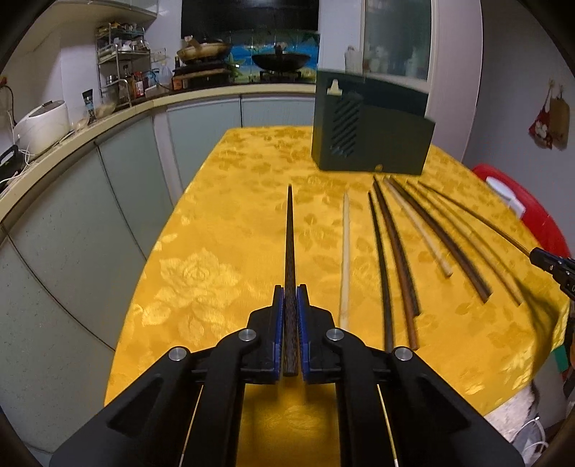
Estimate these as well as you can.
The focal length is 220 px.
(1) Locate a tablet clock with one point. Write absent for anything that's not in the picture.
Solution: absent
(2) Which one is more distant from the lens: the spot at pixel column 211, row 57 or the spot at pixel column 220, row 327?
Solution: That's the spot at pixel column 211, row 57.
(3) Judge whether the spot at pixel column 456, row 195 lies more than 6 inches away from the camera. (yes/no)
Solution: Yes.
(4) Give a pixel on a dark green holder box, and its distance along the optical axis in inches. Write absent for anything that's not in the picture.
Solution: column 370, row 140, 12.0 inches
(5) Which has the larger distance to the camera, the spot at pixel column 306, row 274 or the yellow tablecloth at column 223, row 223? Write absent for anything that's not in the picture.
Solution: I'd go with the yellow tablecloth at column 223, row 223.
